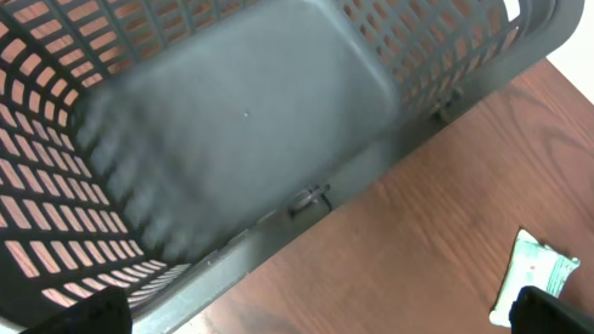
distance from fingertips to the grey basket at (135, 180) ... 0.424 m
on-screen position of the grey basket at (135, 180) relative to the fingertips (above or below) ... above
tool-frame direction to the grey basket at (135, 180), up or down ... down
